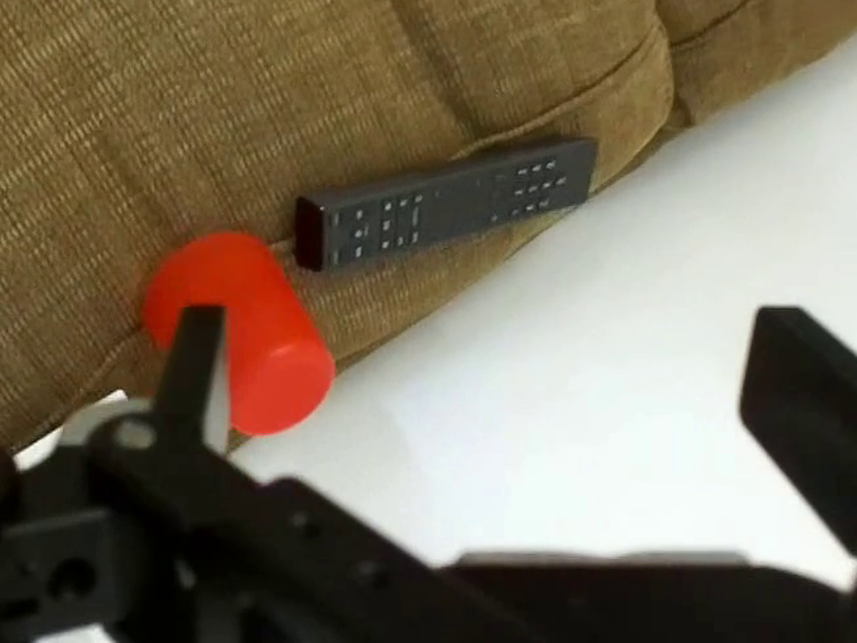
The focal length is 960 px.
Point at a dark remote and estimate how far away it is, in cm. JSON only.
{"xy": [450, 202], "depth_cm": 52.0}
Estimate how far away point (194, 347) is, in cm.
13.9
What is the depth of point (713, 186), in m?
0.72
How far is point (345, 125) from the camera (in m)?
0.50
